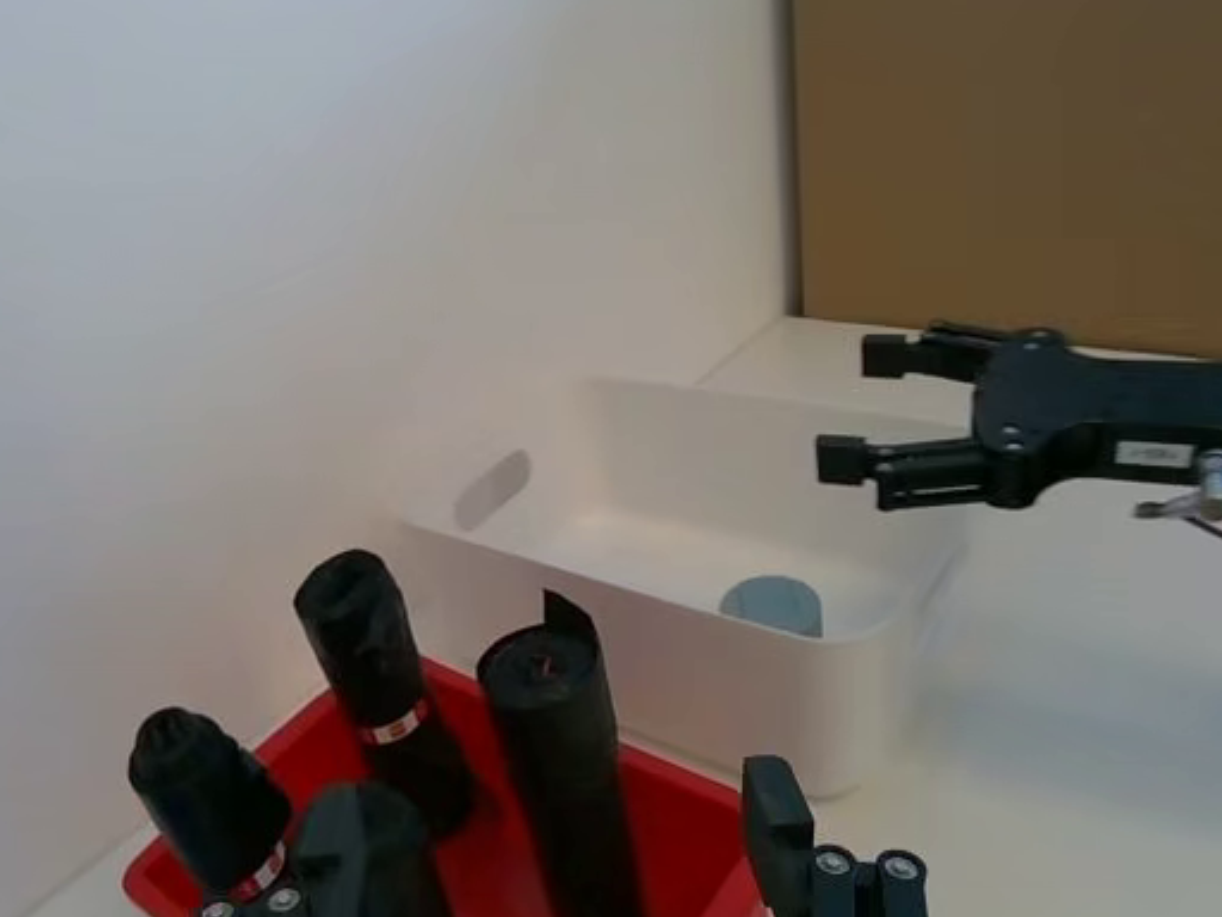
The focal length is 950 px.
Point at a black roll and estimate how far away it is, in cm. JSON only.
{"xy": [542, 679], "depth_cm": 33.4}
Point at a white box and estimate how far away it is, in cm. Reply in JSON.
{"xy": [643, 495], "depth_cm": 66.8}
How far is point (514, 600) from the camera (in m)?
0.51
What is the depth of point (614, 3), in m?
0.69
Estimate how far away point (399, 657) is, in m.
0.41
